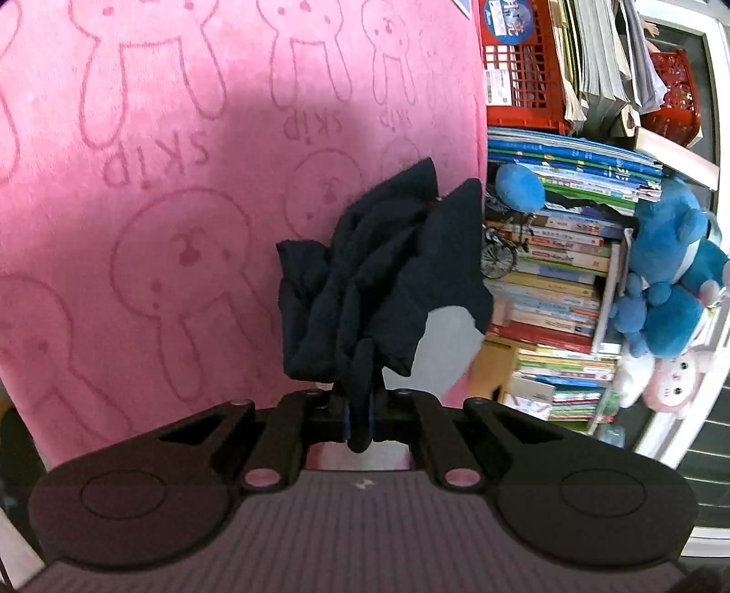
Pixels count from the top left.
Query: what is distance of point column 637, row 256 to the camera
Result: Maybe 407 millimeters.
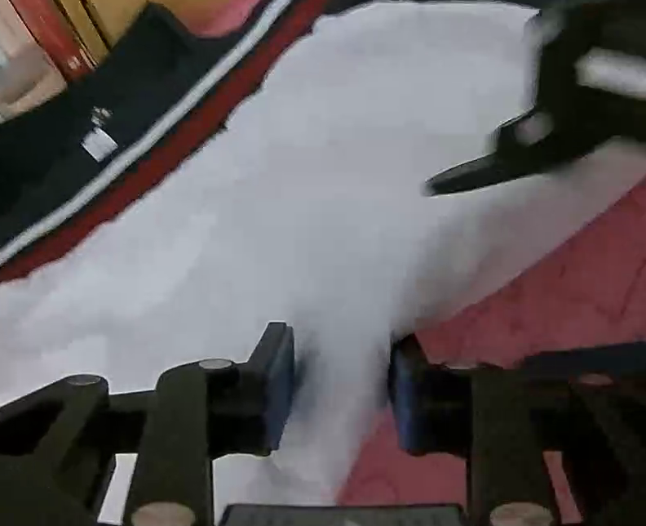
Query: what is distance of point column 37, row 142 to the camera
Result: Maybe 338 millimeters.
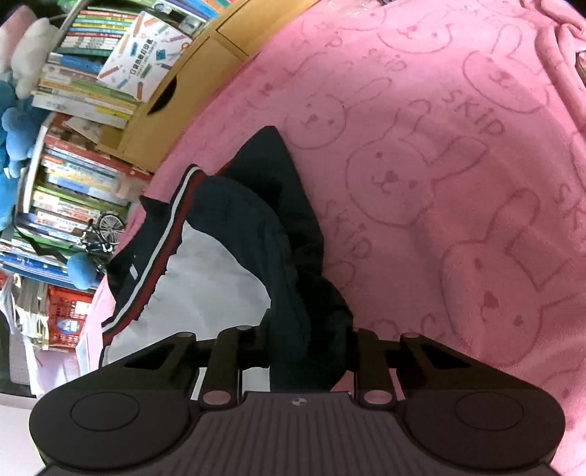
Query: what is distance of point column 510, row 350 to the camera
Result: Maybe 106 millimeters.
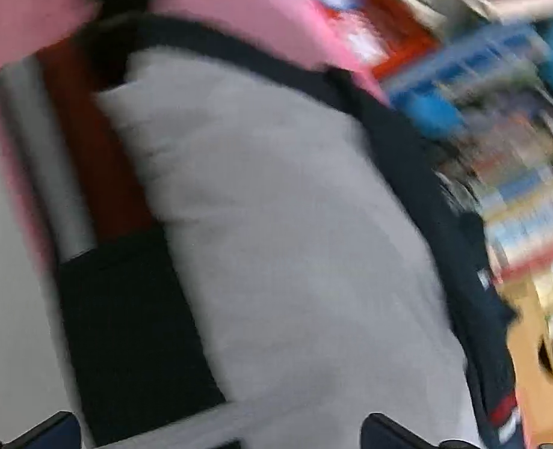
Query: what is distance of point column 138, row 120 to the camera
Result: Maybe 210 millimeters.
